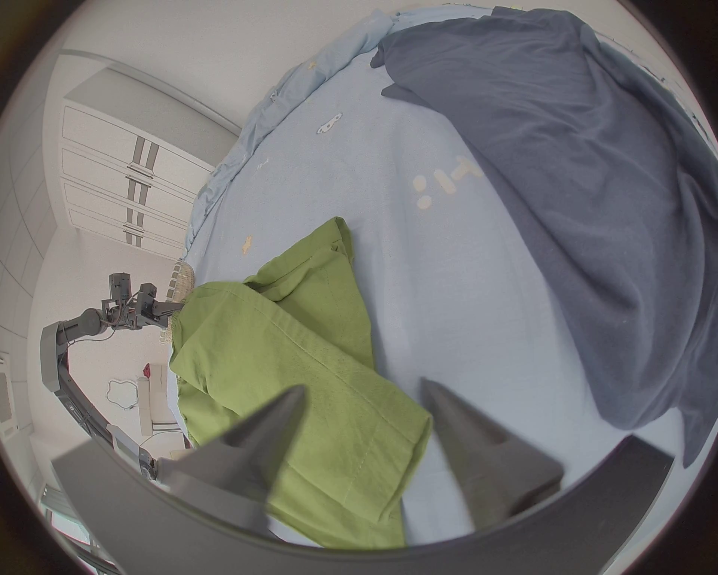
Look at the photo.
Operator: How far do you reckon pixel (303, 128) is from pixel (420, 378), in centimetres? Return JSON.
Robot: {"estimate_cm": 44.1}
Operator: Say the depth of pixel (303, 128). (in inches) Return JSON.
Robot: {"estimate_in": 12.1}
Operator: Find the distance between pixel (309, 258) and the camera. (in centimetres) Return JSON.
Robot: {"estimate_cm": 15.6}
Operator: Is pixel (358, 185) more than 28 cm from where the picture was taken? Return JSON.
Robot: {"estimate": false}
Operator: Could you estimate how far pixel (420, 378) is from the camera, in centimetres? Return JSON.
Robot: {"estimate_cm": 9.6}
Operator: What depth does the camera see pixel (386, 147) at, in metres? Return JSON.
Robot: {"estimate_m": 0.158}
